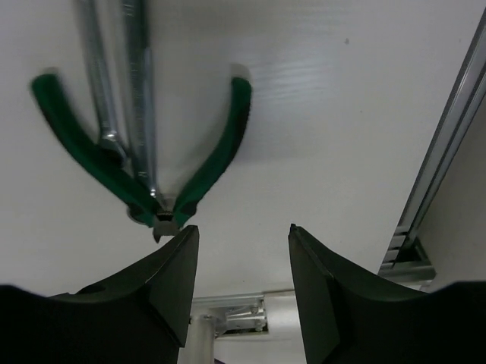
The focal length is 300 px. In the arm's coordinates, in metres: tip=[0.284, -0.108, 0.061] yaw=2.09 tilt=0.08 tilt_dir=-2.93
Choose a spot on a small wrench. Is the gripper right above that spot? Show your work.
Small wrench: at (110, 144)
Where the gripper would land: (240, 148)
Error right in the image ≈ -0.086 m
Error up in the image ≈ 0.001 m
Image right, in the arm's axes = (cos(yaw), sin(yaw)) = (cos(2.09), sin(2.09)) = (-0.496, 0.868)
Image up, in the arm's axes = (-sin(yaw), cos(yaw)) = (-0.868, -0.496)
Move = error right × image right + error up × image up = -0.086 × (-0.496, 0.868) + 0.001 × (-0.868, -0.496) = (0.042, -0.075) m
Goal = tip + move = (0.284, -0.108) + (0.042, -0.075) = (0.326, -0.183) m
Distance to move = √(0.042² + (-0.075)²) = 0.086 m
Lined up (within 0.02 m)? 0.086 ≥ 0.02, so no
